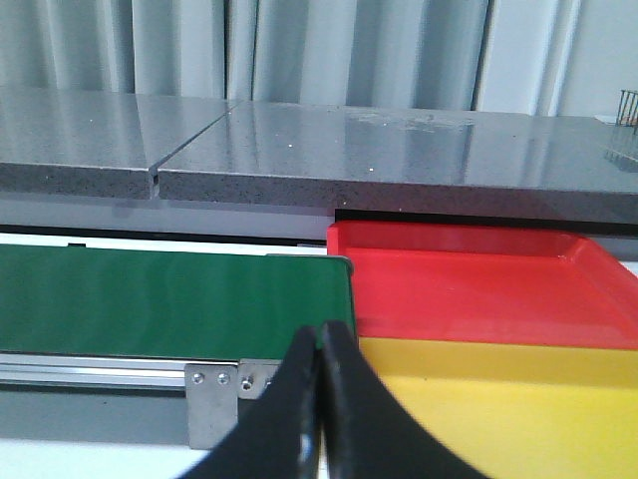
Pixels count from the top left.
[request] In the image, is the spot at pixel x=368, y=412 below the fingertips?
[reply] Yes
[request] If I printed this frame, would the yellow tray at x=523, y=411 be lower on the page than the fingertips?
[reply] Yes
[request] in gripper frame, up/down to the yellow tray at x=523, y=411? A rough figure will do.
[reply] Down: 7 inches
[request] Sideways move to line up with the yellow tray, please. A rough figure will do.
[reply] Right: 6 inches
